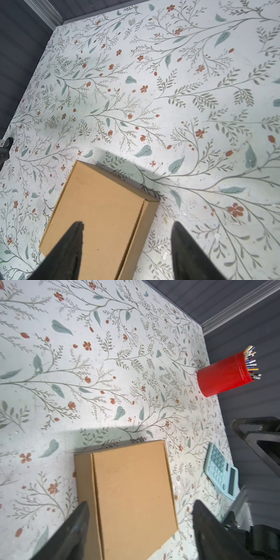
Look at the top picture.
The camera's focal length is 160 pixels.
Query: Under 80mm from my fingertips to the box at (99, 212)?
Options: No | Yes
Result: No
